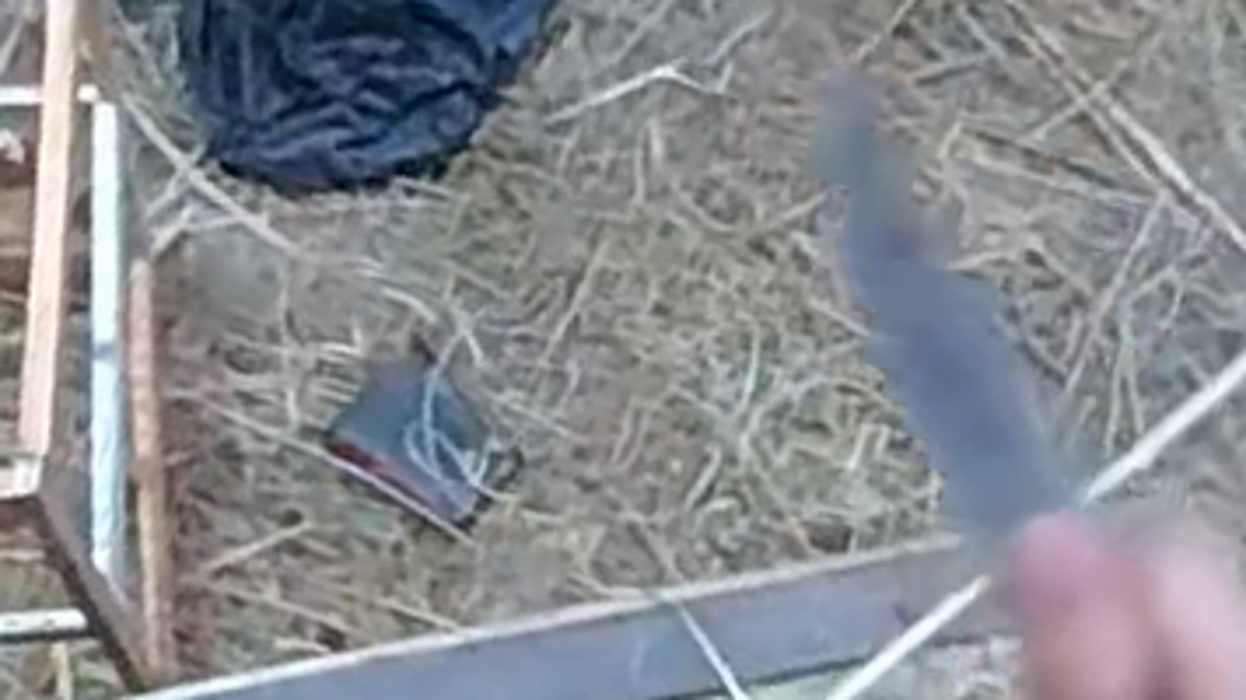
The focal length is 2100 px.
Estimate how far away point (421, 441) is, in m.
0.977
